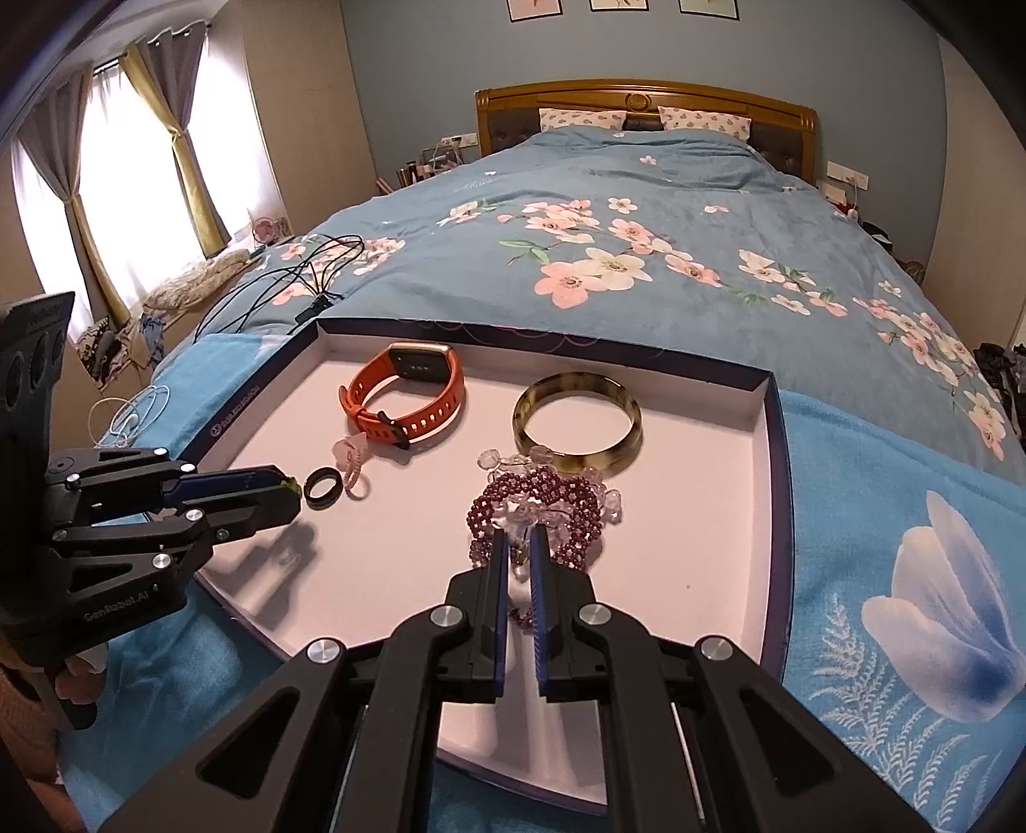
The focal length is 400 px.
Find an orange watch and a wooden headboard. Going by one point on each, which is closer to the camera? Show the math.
Orange watch: at (408, 359), depth ≈ 21.9 cm
Wooden headboard: at (497, 111), depth ≈ 159.0 cm
Compare the depths: 21.9 < 159.0
Answer: orange watch
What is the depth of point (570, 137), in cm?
135.9
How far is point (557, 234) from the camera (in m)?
0.49
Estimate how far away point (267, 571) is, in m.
0.15
